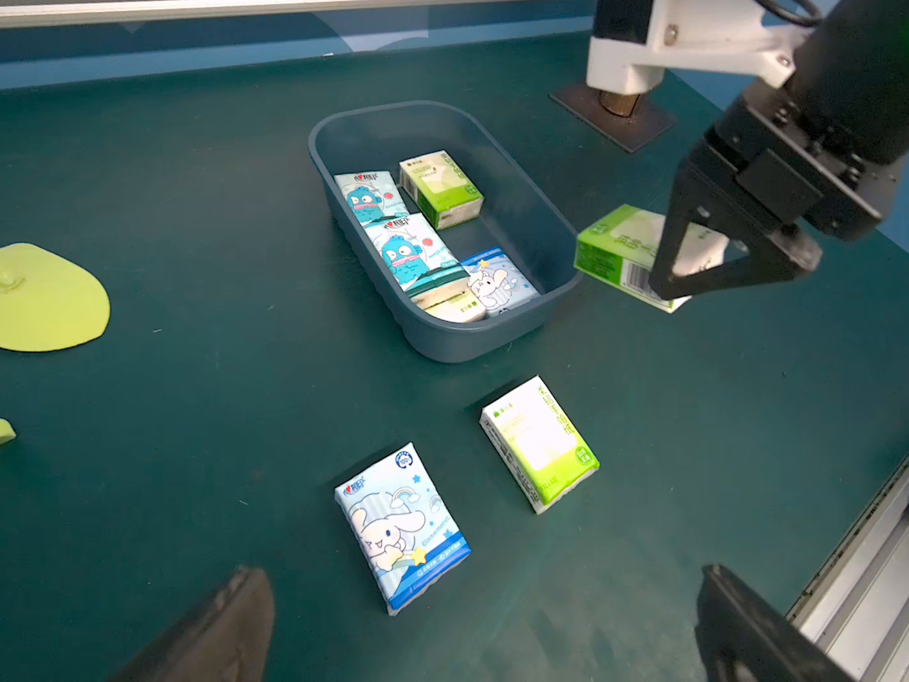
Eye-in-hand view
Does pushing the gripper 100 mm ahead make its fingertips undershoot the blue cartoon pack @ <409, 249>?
Yes
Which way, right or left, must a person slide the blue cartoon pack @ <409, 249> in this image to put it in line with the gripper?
Right
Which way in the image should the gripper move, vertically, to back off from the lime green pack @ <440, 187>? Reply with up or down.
Down
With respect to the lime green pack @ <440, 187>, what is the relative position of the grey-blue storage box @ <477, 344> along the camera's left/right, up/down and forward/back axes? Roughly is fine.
Right 36 mm, down 132 mm and back 87 mm
